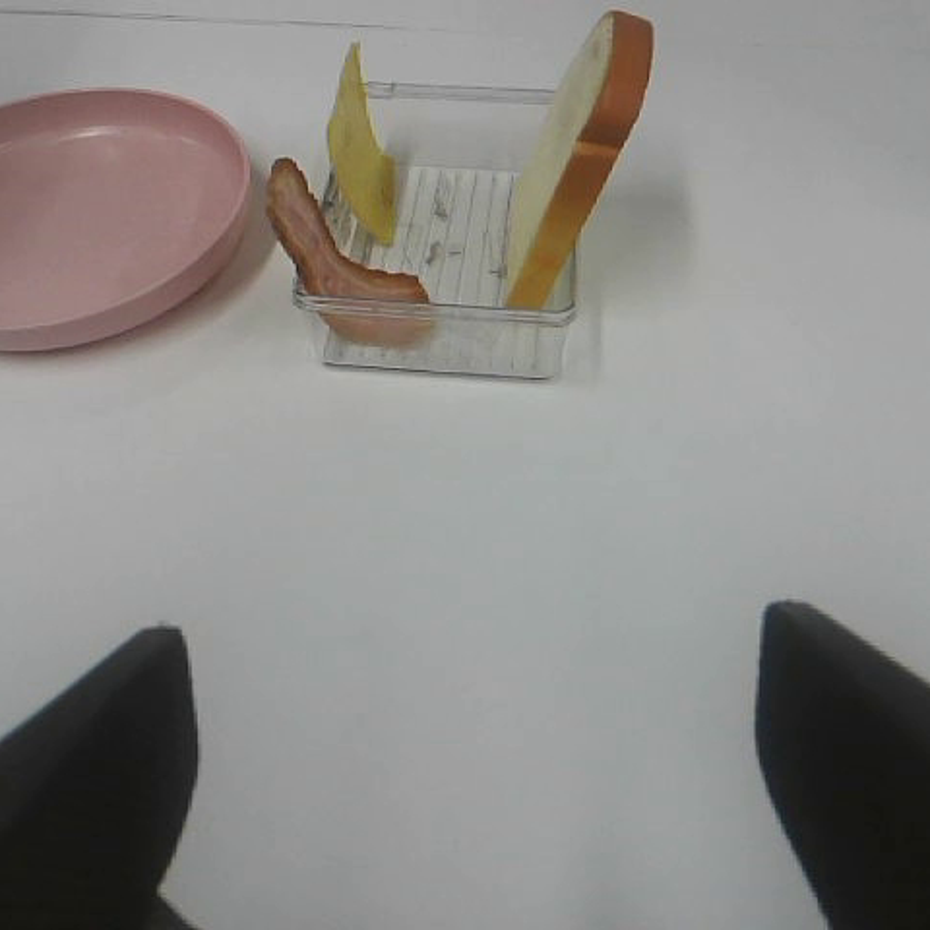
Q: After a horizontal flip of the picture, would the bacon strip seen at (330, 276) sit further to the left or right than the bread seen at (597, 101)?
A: Right
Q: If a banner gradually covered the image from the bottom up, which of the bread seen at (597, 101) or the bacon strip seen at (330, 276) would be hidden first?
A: The bacon strip
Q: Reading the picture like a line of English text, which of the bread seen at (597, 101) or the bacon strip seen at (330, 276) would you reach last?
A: The bread
